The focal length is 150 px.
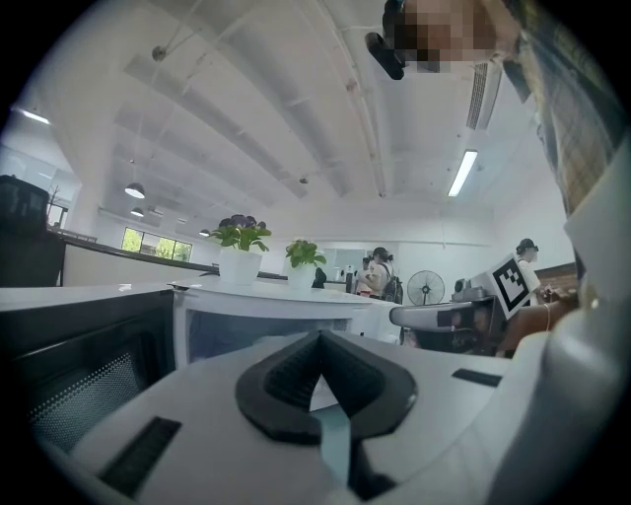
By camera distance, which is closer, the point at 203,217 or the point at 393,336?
the point at 393,336

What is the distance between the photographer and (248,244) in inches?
11.61

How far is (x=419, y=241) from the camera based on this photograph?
3.212 m

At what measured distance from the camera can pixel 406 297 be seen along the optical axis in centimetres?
306.6

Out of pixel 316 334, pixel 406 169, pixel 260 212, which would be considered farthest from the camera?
pixel 260 212

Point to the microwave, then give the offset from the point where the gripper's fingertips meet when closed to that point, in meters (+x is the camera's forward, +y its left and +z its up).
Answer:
(276, 317), offset (0.099, 0.068, -0.043)

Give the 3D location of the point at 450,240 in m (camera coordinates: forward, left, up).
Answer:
(2.926, -3.271, 0.319)

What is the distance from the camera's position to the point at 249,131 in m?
2.397

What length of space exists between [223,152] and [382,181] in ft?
12.482

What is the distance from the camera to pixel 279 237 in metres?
4.628

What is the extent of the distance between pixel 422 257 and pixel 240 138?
16.468ft

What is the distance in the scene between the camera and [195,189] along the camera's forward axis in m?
3.654

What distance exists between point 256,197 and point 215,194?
53.91 inches

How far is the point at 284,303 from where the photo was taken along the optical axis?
214 mm

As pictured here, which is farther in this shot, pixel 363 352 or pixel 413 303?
pixel 413 303

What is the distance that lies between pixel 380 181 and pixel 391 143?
993mm

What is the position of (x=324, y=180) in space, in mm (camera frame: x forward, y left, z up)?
(3629, -207, 1877)

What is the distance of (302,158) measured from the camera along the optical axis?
9.938ft
